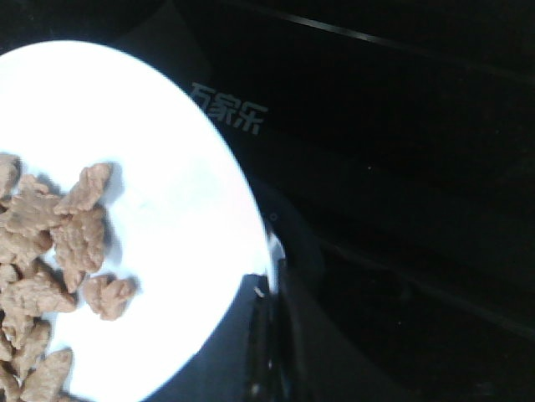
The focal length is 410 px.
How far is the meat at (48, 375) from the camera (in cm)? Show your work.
Physical span ~ 1.1 cm
Opposite edges: (35, 370), (63, 382)
Span in the image = sqrt((63 - 35)**2 + (382 - 370)**2) = 30 px
Depth = focal length * physical span / span in the image = 410 * 1.1 / 30 = 15.0 cm
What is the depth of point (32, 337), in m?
0.160
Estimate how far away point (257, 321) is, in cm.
8.6
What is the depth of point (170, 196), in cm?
14.2
